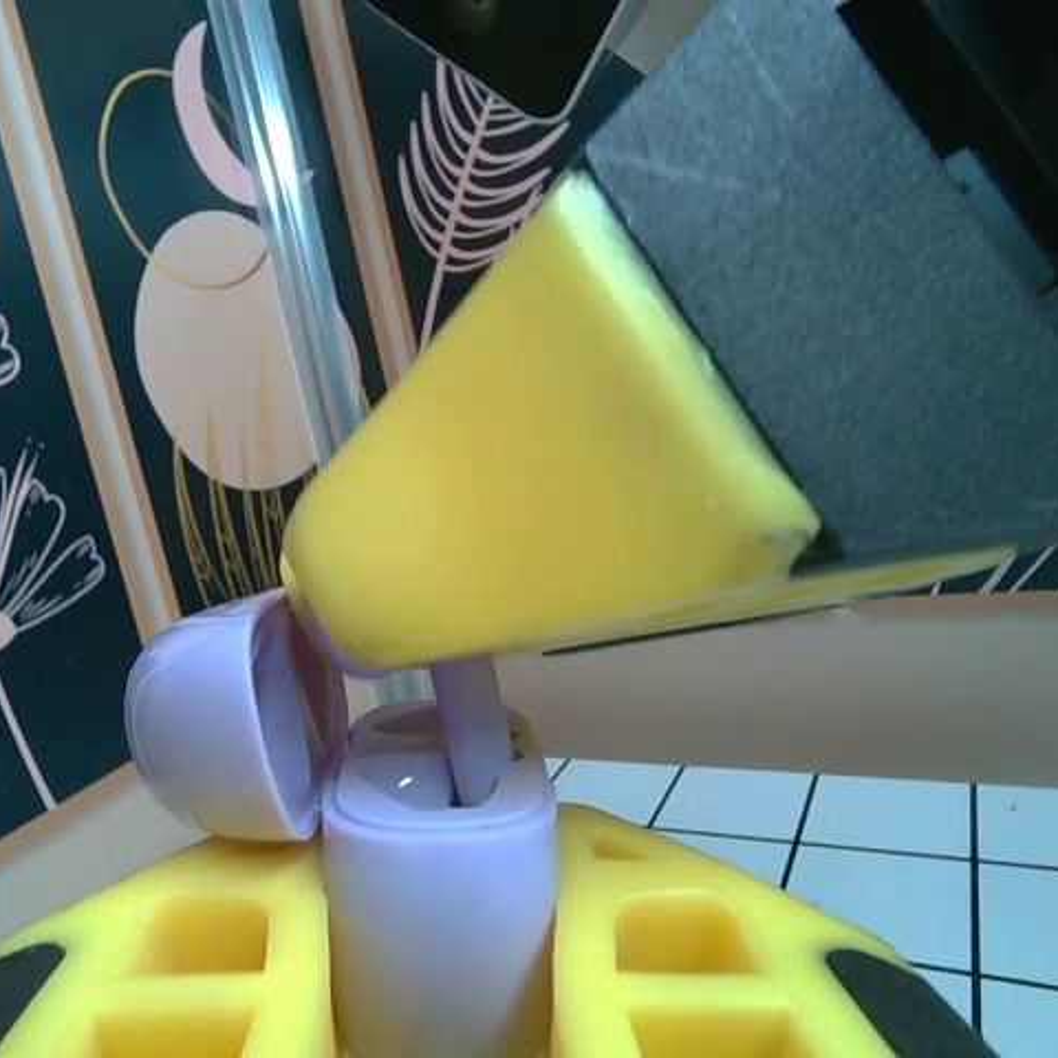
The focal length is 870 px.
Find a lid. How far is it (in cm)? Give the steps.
Position in the image: (221, 748)
Edges: (227, 605), (227, 836)
Apparent span = 836 − 605 = 231 px
Actual span ≈ 2.0 cm
Distance = focal length × actual span ÷ apparent span = 870 × 2.0 ÷ 231 = 7.5 cm
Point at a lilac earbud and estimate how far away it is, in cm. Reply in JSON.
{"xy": [470, 730], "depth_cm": 7.4}
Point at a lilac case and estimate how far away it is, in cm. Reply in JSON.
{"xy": [437, 904], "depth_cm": 6.6}
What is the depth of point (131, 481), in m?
0.680
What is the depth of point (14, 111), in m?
0.620
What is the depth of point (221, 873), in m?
0.072
